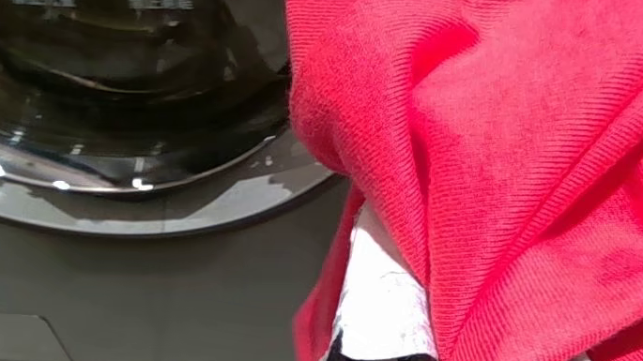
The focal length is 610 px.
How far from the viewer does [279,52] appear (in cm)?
47.2

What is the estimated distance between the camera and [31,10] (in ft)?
1.50

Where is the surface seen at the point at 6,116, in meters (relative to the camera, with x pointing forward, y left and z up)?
(0.520, 0.255, 0.051)

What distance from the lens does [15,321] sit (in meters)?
0.70

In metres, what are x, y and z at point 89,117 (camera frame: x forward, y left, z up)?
(0.517, 0.188, 0.050)

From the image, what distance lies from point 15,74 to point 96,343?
1.192 ft

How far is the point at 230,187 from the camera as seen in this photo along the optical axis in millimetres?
540

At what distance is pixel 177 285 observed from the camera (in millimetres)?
647

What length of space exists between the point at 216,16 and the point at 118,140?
147 mm

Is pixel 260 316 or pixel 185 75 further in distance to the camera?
pixel 260 316

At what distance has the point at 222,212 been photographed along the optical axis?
22.07 inches

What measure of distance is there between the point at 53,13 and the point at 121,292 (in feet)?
1.02

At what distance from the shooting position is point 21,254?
0.62 metres

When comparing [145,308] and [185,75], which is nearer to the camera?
[185,75]

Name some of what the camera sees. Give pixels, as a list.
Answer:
- red garment (579, 114)

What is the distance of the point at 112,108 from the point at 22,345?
390 mm

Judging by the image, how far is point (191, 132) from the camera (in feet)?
1.71
